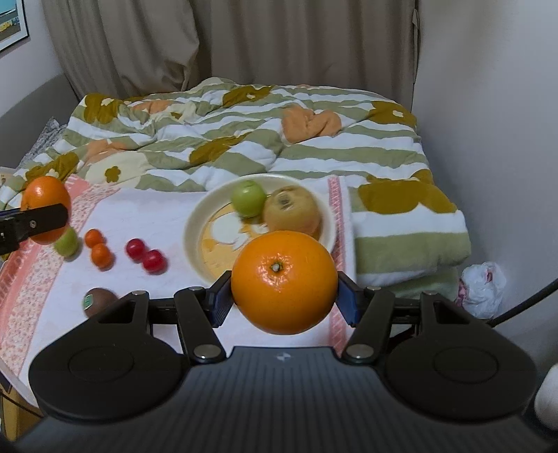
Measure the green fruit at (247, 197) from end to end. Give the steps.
Actual size: about 5.1 cm
Opposite edges: (238, 184), (259, 214)
Apparent size = sqrt((259 - 238)^2 + (214 - 184)^2) = 37 px
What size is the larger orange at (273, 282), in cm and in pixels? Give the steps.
Actual size: about 4.9 cm
Opposite edges: (231, 282), (337, 282)
Apparent size = 337 - 231 = 106 px
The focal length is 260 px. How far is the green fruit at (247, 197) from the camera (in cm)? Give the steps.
Depth = focal length * actual size / apparent size = 260 * 5.1 / 37 = 35.8 cm
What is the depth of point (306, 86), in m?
1.176
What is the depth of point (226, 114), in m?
0.978
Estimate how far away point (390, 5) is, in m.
0.874
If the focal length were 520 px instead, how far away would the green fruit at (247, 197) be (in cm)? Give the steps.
Depth = focal length * actual size / apparent size = 520 * 5.1 / 37 = 71.7 cm
